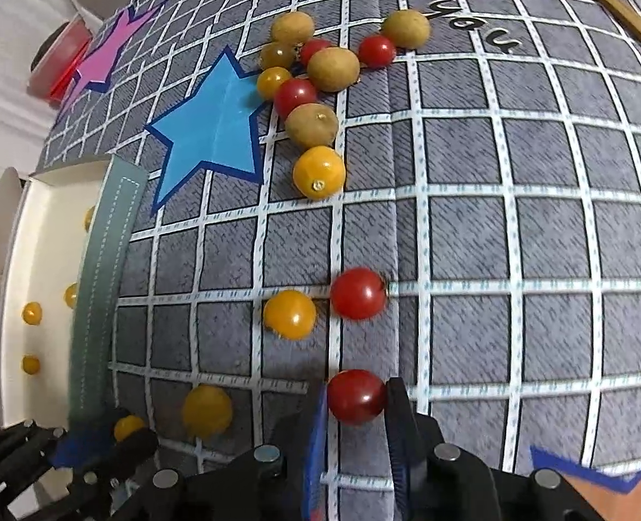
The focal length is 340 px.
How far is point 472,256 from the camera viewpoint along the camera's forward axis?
0.113 meters

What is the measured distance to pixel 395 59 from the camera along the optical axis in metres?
0.143

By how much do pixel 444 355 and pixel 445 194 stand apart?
61 mm

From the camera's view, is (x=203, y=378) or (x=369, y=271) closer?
(x=369, y=271)

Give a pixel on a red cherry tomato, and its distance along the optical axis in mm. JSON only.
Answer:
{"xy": [356, 396], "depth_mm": 107}

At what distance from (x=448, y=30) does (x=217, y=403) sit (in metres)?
0.213

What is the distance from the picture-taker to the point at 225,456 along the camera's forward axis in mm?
132

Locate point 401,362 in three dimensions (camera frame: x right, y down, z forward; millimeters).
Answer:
(29, 37, 115)

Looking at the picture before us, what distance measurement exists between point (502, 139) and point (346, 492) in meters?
0.158

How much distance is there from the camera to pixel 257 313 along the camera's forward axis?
0.139m

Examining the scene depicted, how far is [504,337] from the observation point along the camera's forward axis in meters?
0.103

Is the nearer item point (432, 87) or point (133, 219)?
point (432, 87)

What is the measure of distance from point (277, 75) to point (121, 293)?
0.491 ft

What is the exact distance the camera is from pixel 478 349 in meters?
0.106

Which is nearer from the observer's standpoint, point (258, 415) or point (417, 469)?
point (417, 469)

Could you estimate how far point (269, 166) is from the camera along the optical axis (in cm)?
15.3

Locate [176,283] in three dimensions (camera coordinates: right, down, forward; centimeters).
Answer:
(-7.4, 1.0, 16.0)

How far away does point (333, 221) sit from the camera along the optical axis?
13.5 cm
